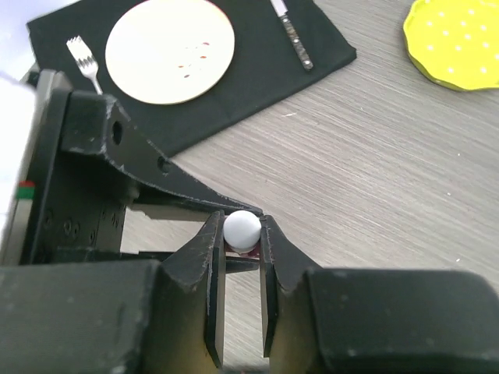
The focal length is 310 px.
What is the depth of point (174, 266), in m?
0.08
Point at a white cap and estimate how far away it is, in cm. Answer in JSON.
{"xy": [242, 225], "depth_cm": 11.8}
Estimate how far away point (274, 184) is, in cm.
43.7
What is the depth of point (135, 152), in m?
0.11
